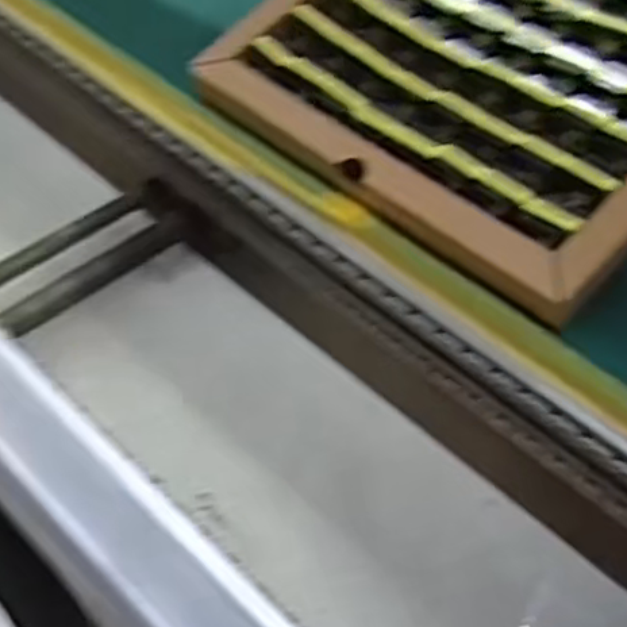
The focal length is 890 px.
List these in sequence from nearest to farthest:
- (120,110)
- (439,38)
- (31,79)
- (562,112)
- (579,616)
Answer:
(579,616)
(562,112)
(439,38)
(120,110)
(31,79)

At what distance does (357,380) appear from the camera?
1.832 ft

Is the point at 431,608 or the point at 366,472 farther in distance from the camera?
the point at 366,472

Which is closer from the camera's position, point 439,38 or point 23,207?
point 439,38

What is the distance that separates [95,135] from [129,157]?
44 millimetres

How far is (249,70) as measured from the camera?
1.825 feet

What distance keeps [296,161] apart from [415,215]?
88 mm

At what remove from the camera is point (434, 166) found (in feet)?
1.608

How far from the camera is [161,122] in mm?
595

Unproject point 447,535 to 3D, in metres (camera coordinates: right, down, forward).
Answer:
(0.076, 0.125, 0.486)

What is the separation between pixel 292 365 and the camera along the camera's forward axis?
579 millimetres

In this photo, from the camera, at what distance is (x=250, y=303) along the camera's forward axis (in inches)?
24.46

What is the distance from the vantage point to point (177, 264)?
65.5 centimetres

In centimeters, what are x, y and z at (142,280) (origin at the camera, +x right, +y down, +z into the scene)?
(-12.1, -2.3, 64.7)

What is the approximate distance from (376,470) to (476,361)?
10.0 centimetres

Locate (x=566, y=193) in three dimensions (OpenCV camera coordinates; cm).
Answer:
(13.4, -6.2, 46.5)

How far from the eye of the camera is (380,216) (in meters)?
0.502

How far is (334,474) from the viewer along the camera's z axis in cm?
52.0

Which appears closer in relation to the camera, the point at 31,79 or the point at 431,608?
the point at 431,608

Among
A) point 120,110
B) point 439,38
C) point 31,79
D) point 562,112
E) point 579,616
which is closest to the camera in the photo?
point 579,616

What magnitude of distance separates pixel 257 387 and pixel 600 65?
0.931 ft

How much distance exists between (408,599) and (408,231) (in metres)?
0.200

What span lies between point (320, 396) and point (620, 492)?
203 mm
